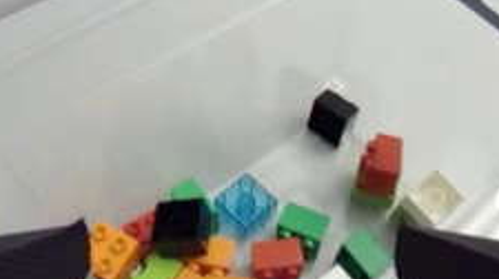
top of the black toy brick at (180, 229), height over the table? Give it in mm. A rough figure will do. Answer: roughly 56 mm
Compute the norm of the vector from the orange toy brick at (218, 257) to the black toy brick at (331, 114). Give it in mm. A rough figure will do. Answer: roughly 140 mm
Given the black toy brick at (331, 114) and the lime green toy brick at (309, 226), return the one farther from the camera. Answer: the black toy brick
